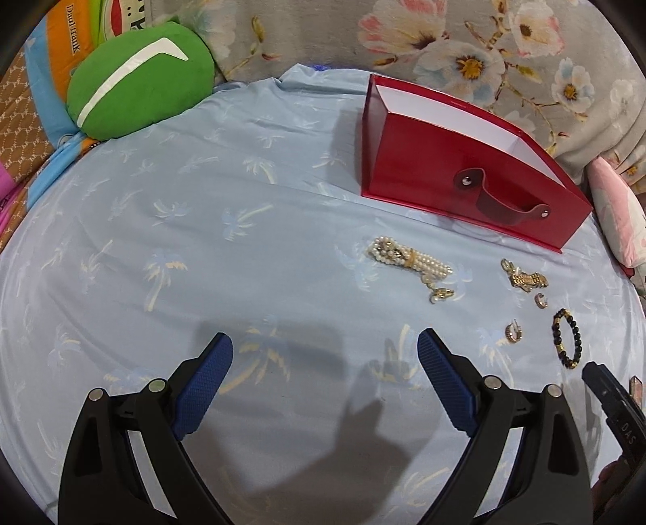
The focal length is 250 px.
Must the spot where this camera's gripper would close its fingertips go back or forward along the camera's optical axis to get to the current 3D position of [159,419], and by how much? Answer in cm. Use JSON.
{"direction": "back", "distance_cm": 8.3}

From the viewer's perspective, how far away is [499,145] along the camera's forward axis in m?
0.365

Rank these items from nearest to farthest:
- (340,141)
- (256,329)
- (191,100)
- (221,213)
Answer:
1. (256,329)
2. (221,213)
3. (340,141)
4. (191,100)

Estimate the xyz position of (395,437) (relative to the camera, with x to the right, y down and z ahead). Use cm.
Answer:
(4.1, 10.0, 11.1)

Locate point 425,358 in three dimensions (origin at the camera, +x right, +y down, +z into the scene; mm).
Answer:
(47, 44, 102)

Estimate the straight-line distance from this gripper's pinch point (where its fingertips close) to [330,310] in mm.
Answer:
31

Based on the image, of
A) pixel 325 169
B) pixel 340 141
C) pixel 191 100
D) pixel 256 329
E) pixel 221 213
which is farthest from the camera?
pixel 191 100

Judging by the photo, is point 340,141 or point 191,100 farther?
point 191,100

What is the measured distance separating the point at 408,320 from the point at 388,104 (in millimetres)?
378

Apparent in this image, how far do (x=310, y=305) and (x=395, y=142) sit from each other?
0.157m

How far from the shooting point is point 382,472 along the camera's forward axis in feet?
0.320

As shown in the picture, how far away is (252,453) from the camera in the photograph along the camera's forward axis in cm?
9.9

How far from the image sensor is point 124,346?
12.1 cm

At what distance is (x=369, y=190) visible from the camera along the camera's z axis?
24.3cm

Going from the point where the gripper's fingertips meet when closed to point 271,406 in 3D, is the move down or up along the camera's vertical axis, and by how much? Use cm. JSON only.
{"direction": "down", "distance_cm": 4.4}

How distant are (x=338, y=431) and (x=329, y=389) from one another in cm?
2.5

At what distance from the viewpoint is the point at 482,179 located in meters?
0.192

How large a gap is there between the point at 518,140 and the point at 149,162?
25.48 inches

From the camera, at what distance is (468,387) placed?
0.065m

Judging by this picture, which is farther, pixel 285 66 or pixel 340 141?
pixel 285 66

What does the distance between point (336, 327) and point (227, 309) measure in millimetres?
72

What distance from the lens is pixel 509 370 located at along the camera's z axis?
5.45 inches

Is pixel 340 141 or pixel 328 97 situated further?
pixel 328 97

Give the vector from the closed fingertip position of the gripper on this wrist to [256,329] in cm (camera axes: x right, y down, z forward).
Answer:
(-4.1, 0.7, 1.6)

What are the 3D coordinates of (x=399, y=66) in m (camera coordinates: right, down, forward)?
(0.172, -0.439, 0.408)

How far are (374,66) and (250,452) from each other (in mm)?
649

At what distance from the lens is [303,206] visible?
0.221 m
